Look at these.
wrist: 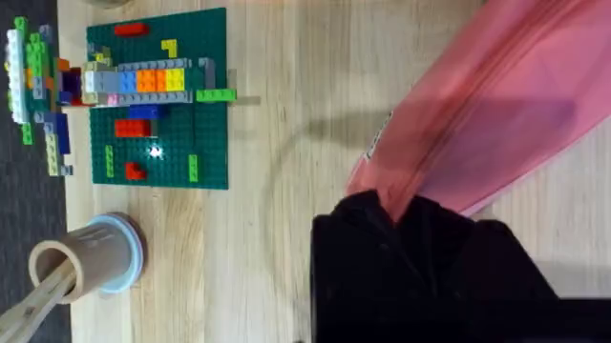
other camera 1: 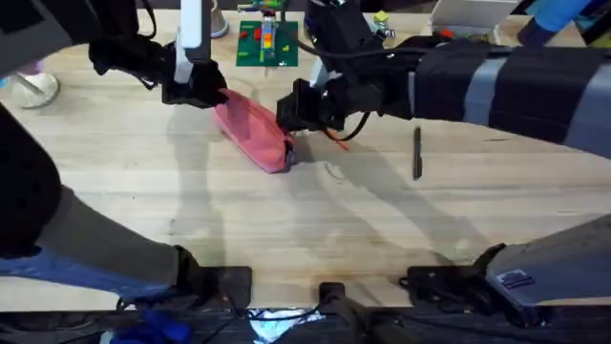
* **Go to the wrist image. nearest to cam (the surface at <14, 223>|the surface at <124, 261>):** The surface at <124, 261>.
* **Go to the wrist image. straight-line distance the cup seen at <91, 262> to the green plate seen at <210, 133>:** 15.1 cm.
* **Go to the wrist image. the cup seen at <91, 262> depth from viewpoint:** 30.1 cm.
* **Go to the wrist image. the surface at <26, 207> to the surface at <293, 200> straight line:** 195.0 cm.
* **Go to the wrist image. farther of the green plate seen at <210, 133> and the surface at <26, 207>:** The surface at <26, 207>.
